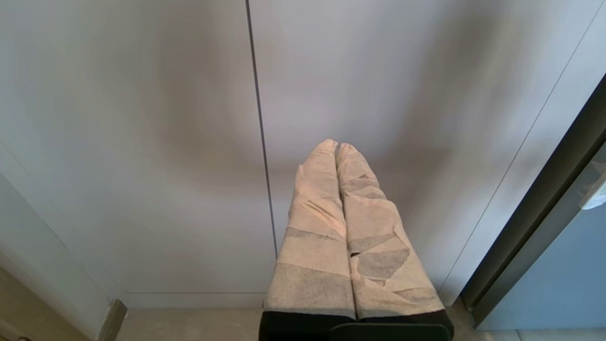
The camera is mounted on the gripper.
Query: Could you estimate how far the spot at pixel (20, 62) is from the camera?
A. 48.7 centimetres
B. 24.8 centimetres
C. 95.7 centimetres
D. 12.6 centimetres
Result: A
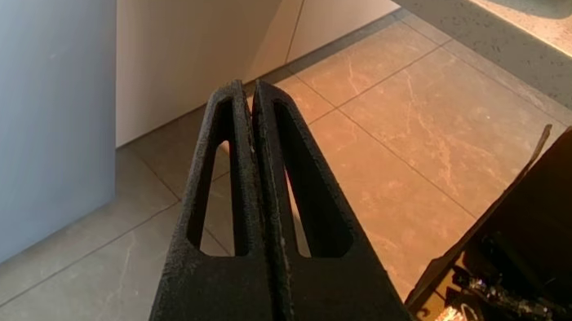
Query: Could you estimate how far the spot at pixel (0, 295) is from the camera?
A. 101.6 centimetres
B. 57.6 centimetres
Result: A
